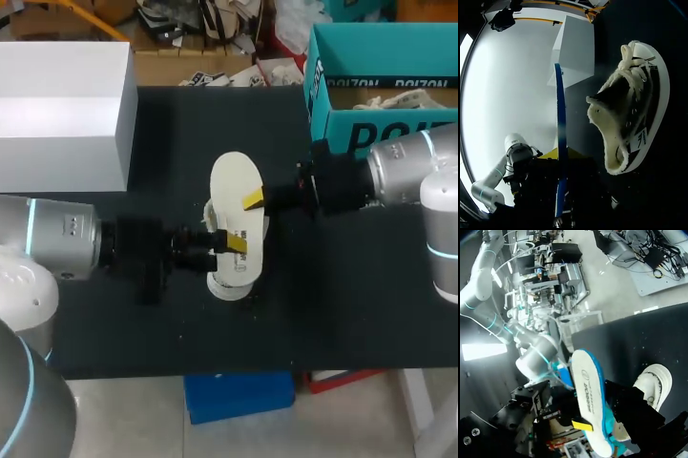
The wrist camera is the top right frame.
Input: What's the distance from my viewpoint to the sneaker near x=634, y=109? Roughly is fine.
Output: 11 centimetres
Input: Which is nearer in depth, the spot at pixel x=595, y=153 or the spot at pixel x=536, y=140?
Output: the spot at pixel x=595, y=153
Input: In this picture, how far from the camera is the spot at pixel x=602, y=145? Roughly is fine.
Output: 28 centimetres
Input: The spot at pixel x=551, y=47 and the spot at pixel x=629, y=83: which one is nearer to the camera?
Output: the spot at pixel x=629, y=83
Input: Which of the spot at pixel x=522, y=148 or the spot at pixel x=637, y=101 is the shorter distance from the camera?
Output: the spot at pixel x=637, y=101
